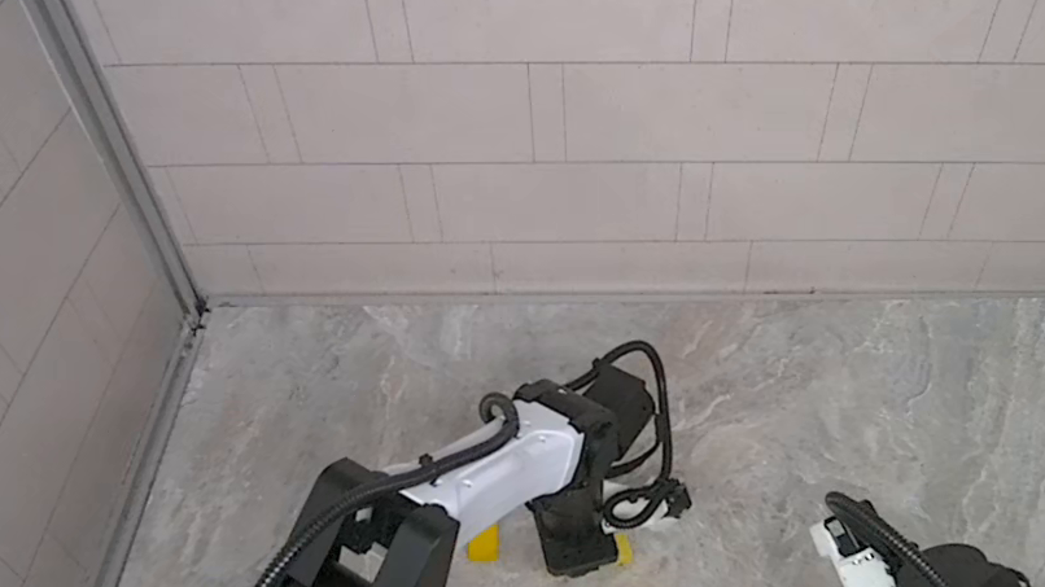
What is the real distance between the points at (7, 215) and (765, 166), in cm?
79.2
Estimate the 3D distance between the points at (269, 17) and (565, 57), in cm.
30.3
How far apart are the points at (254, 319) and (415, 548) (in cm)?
76.2
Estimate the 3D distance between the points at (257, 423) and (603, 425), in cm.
53.9
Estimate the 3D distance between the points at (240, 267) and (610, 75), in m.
0.538
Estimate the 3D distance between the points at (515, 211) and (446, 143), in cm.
12.3
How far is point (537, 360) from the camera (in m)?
1.175
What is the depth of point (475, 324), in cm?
120.3
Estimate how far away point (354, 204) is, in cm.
114.8
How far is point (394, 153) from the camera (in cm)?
109.6
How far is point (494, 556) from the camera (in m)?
0.981
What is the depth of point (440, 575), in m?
0.568
